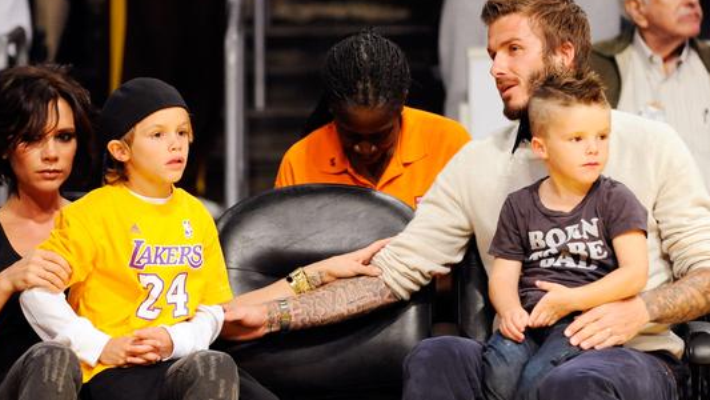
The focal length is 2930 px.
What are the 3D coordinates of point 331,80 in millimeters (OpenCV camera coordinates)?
(-67, -333, 8180)

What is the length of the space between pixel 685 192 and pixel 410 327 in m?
0.81

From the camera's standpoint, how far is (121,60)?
12322 millimetres

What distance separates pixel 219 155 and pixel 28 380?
24.9 feet

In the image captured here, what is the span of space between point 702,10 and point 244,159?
2233mm

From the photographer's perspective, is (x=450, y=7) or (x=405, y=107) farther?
(x=450, y=7)

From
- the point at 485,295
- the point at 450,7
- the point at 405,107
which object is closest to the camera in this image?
the point at 485,295

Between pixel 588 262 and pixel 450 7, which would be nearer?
pixel 588 262

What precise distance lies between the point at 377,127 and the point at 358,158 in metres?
0.33

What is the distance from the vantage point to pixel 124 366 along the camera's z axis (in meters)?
6.58

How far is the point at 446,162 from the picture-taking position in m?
8.59

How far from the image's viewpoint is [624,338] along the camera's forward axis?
21.6ft

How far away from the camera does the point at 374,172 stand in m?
8.63

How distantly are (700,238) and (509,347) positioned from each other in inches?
22.8

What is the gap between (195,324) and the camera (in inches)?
266

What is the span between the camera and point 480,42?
1154cm

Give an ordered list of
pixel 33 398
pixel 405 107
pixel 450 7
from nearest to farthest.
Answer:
pixel 33 398 < pixel 405 107 < pixel 450 7

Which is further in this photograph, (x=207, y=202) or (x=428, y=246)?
(x=207, y=202)

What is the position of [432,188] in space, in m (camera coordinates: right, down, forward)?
(0.20, -0.03, 7.56)

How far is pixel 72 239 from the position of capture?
22.0 feet

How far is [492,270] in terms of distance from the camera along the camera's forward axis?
23.4ft

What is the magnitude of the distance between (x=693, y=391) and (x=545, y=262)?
45 cm

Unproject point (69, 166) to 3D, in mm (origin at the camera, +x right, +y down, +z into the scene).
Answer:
(-726, -86, 7456)
